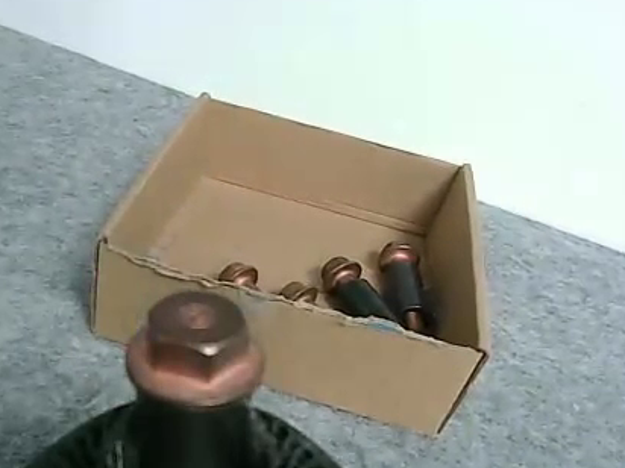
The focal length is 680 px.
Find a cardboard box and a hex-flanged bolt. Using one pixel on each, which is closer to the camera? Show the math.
Cardboard box: at (278, 194), depth ≈ 39.8 cm
Hex-flanged bolt: at (194, 356), depth ≈ 9.6 cm
Comparison: 9.6 < 39.8
Closer to the camera: hex-flanged bolt
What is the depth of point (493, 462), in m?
0.275
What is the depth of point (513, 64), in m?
0.401
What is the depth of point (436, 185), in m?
0.374
